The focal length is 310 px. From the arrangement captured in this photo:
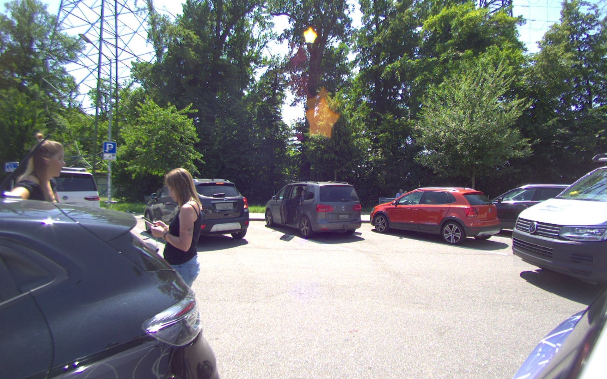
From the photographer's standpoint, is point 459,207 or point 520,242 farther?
point 459,207

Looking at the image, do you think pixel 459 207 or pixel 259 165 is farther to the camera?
pixel 259 165

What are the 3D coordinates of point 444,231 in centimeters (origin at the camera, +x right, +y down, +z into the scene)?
(393, 120, 848)

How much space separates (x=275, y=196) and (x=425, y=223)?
4.88m

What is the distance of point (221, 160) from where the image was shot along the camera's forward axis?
86.1ft

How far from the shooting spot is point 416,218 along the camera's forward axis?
9.23 m

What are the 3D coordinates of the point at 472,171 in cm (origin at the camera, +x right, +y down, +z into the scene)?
(1007, -82, 1824)

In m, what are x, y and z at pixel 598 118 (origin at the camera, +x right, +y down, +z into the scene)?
(21.61, -4.71, 22.67)

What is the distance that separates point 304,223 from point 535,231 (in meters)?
5.59

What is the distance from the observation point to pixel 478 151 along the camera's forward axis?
1661 centimetres

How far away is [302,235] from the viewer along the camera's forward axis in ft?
30.9

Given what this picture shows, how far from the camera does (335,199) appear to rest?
29.7 ft

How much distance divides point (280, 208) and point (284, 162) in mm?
18475

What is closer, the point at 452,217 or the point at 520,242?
the point at 520,242

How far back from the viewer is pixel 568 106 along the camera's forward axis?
72.0 ft

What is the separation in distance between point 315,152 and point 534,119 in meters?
16.6

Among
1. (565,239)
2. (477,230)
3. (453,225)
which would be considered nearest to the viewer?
(565,239)

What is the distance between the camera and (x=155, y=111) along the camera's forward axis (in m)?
17.7

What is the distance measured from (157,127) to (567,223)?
17.9 metres

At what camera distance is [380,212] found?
1067cm

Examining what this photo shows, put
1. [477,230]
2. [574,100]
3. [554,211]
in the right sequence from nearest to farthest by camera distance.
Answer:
[554,211]
[477,230]
[574,100]

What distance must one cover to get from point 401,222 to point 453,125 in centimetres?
985

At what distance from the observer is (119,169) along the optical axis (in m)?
32.5
